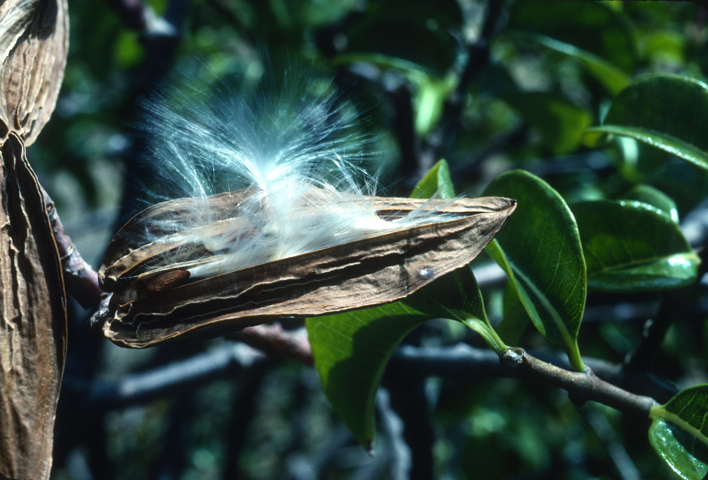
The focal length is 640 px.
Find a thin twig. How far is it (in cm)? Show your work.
Pixel: (577, 383)
Endpoints: (502, 356), (649, 408)
Apparent size = √((649 - 502)² + (408 - 356)²) = 156 px
True size ≈ 4.3 cm
Depth = focal length · true size / apparent size = 640 · 4.3 / 156 = 17.6 cm
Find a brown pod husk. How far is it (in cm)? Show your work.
Pixel: (285, 276)
Endpoints: (110, 302), (512, 211)
Apparent size = √((512 - 110)² + (302 - 211)²) = 412 px
True size ≈ 9.9 cm
Depth = focal length · true size / apparent size = 640 · 9.9 / 412 = 15.4 cm
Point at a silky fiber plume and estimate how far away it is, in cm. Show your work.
Pixel: (266, 178)
Endpoints: (149, 161), (449, 214)
Apparent size = √((449 - 149)² + (214 - 161)²) = 305 px
True size ≈ 8.8 cm
Depth = focal length · true size / apparent size = 640 · 8.8 / 305 = 18.5 cm
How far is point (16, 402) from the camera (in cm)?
15.2
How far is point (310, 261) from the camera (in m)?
0.154
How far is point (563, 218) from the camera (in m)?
0.179
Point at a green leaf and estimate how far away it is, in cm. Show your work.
Pixel: (386, 328)
Endpoints: (330, 403), (454, 190)
Apparent size = √((454 - 330)² + (403 - 190)²) = 246 px
True size ≈ 7.6 cm
Depth = focal length · true size / apparent size = 640 · 7.6 / 246 = 19.8 cm
